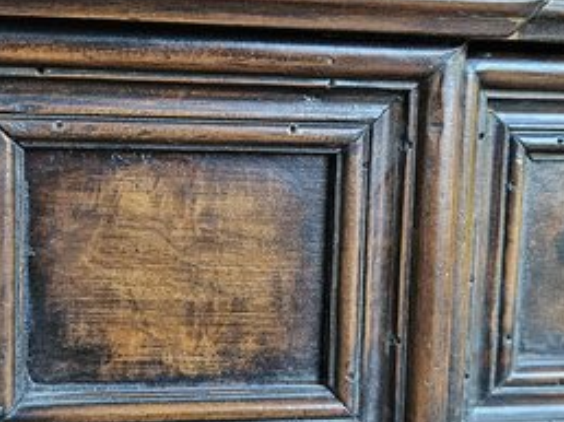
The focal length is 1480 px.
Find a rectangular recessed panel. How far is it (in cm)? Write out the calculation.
Pixel: (178, 265)
Opposite edges: (29, 265), (326, 267)
Apparent size = sqrt((326 - 29)^2 + (267 - 265)^2) = 297 px
Real size ≈ 9.0 cm
Depth = focal length * real size / apparent size = 1480 * 9.0 / 297 = 44.8 cm
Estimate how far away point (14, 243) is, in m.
0.44
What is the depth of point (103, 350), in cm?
44.8
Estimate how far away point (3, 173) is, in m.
0.43
